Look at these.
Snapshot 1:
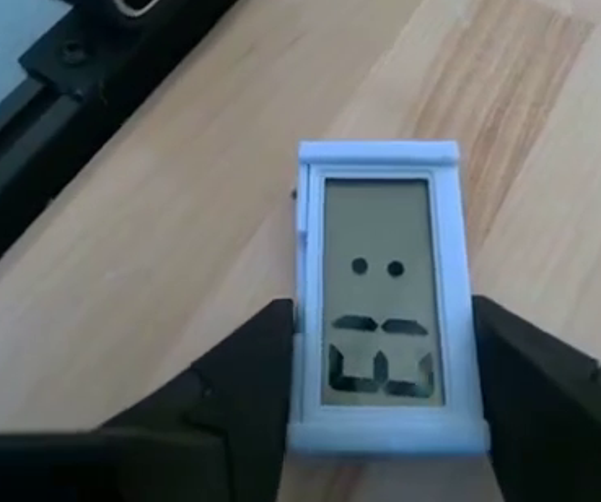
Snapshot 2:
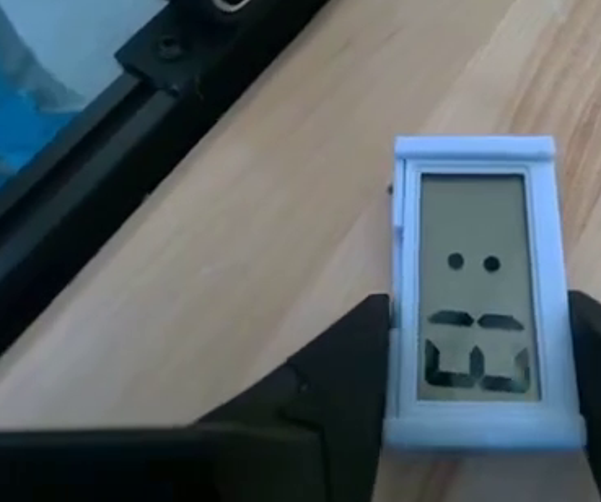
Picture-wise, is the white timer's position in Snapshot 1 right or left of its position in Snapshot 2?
Left.
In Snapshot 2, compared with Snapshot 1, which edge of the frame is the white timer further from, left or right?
Left.
